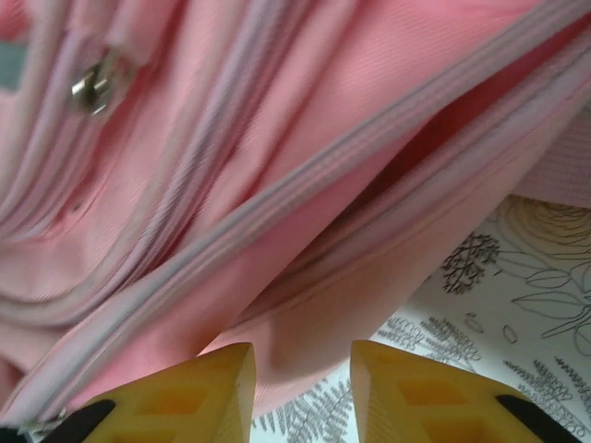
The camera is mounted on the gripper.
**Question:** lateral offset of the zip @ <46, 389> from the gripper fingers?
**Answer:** left 6.5 cm

